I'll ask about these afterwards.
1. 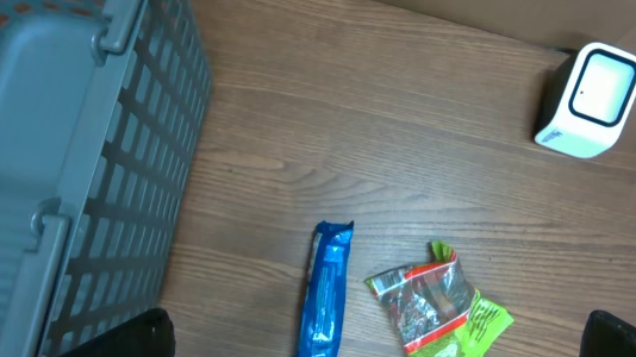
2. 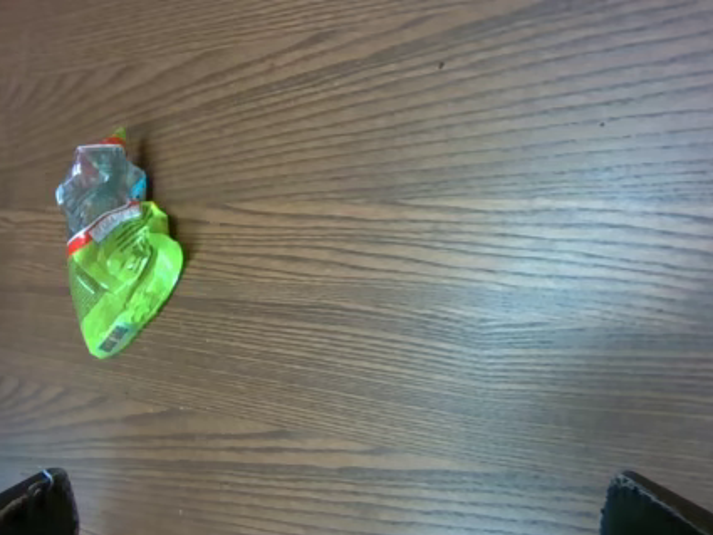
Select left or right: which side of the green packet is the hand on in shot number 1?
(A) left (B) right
A
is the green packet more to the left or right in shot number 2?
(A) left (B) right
A
